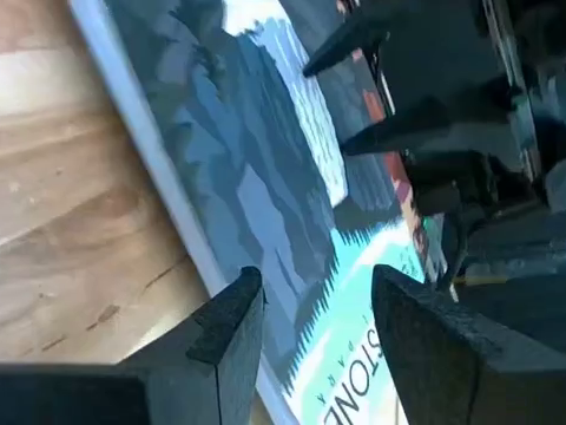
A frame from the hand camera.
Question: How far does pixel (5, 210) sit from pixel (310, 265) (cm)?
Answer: 11.1

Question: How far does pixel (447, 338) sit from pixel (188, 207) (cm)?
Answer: 8.7

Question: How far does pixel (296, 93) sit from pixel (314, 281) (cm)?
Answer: 8.3

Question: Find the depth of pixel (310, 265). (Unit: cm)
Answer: 16.6

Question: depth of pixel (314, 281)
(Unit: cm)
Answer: 16.6

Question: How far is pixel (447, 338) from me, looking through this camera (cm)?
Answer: 6.7

